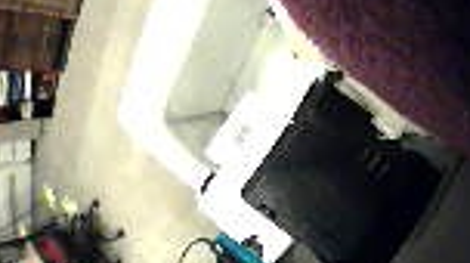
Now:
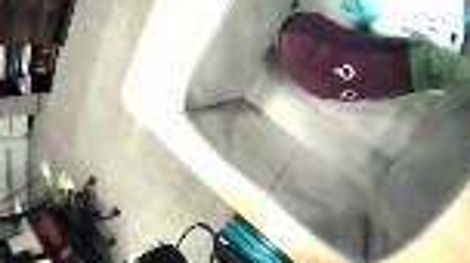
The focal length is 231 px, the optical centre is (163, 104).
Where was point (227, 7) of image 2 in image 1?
[192, 35]
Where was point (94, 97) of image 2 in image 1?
[95, 120]
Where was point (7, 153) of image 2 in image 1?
[11, 178]
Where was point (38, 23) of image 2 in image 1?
[39, 49]
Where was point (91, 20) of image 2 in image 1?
[89, 46]
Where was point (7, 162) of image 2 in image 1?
[11, 187]
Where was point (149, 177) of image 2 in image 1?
[152, 197]
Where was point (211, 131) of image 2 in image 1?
[188, 140]
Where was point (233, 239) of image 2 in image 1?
[228, 247]
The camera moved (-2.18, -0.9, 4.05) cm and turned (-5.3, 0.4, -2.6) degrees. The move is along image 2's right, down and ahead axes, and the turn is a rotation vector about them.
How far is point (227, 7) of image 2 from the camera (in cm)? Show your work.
Same point in image 1: (192, 35)
Lens distortion: too large to triangulate
Depth ≈ 18.2 cm
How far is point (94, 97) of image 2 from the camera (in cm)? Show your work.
Same point in image 1: (95, 120)
Lens distortion: small
With the camera's turn undone = (95, 120) rotated by (5.3, -0.4, 2.6) degrees = (93, 95)
Shift in y = 95 - 97 = -2 px, too small to triangulate
Depth ≈ 191.5 cm
